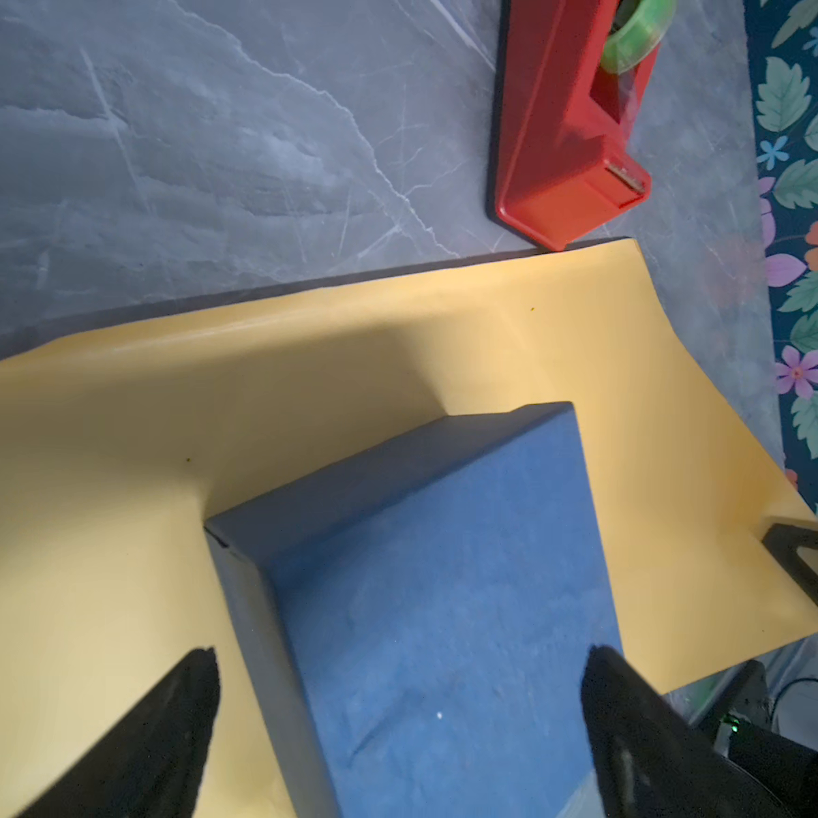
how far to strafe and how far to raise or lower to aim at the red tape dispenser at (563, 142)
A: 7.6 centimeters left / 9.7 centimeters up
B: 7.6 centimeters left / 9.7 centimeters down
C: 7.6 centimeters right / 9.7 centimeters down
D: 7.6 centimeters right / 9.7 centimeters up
D: 7.6 centimeters right / 9.7 centimeters up

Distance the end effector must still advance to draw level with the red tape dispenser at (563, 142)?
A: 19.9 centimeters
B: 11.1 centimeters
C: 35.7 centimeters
A: 19.9 centimeters

